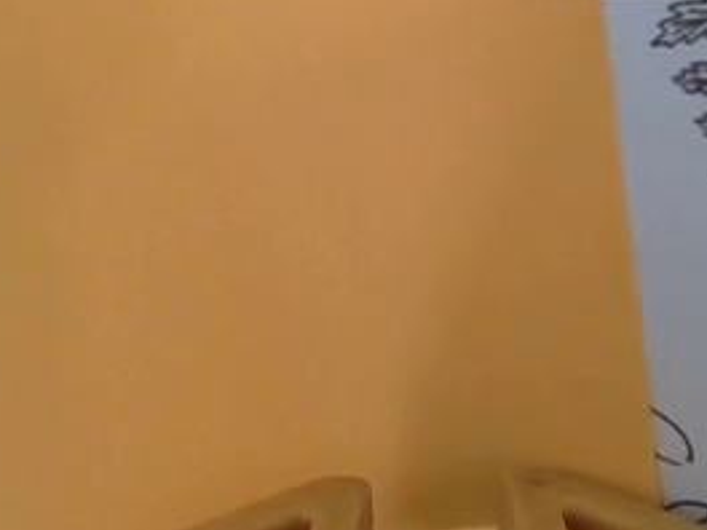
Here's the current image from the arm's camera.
- depth of the spot at pixel 180,113
Use cm. A rough figure will do. Digits only.
= 9
- Find the distance between the spot at pixel 657,108 and the camera. Use cm. A rough figure will do. Digits only.
= 7
- Which is farther away in this picture, the spot at pixel 595,20 or the spot at pixel 140,370?
= spot at pixel 140,370
- Need depth of the spot at pixel 328,520 from the camera. Use cm. A rough figure will do. Digits only.
= 8
- For this image, determine the depth of the spot at pixel 202,180. Use cm. A rough figure will do. Digits only.
= 9
- Straight-line distance, the spot at pixel 328,520 to the spot at pixel 657,108 in cm? A rough figure will do. Digits only.
= 4
